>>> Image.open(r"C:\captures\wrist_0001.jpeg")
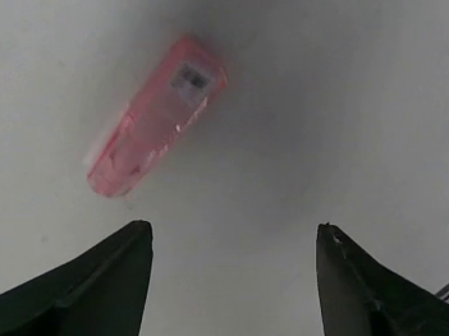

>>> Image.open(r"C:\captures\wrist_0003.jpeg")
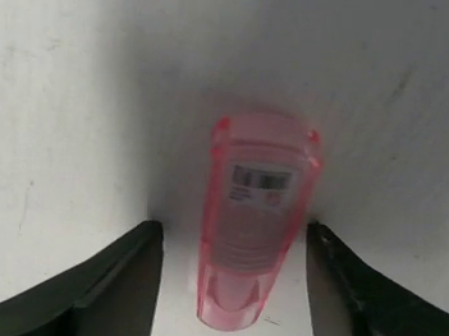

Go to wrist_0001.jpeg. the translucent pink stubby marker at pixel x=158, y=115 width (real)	2.5 cm.
